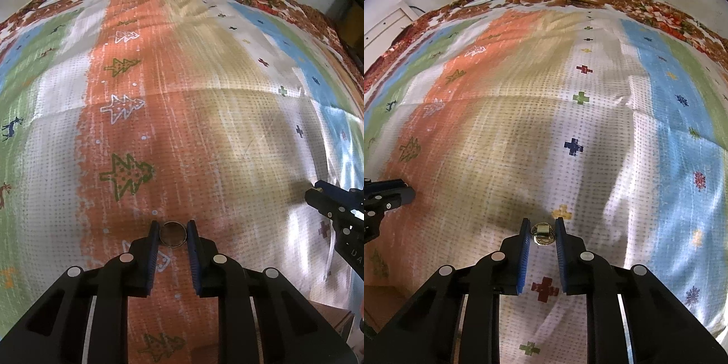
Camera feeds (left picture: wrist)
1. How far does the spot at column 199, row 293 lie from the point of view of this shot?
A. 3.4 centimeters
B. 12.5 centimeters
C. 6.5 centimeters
C.
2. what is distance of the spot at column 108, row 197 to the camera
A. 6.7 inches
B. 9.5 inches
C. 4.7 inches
C.
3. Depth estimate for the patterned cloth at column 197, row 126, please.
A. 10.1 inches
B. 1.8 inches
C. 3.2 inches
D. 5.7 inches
D.
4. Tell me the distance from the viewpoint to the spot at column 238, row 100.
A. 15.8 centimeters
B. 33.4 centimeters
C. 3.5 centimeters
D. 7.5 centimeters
A.
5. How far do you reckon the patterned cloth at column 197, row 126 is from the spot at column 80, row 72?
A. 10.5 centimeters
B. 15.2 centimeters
B.
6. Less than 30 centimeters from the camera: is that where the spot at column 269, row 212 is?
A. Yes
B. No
A.
